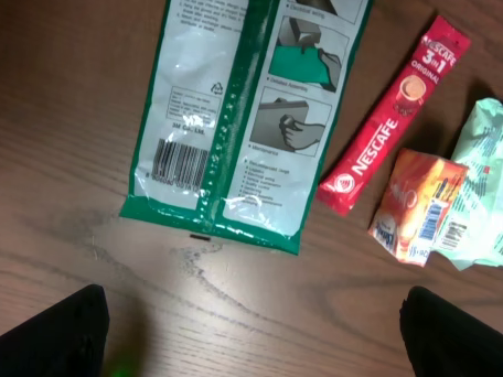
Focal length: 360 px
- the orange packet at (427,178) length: 7.2 centimetres
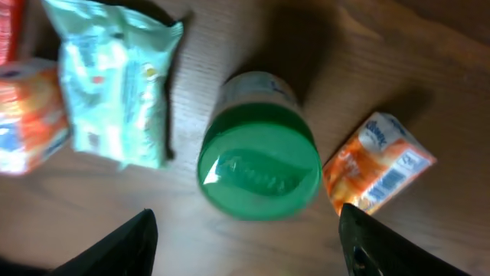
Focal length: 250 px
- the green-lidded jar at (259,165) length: 9.8 centimetres
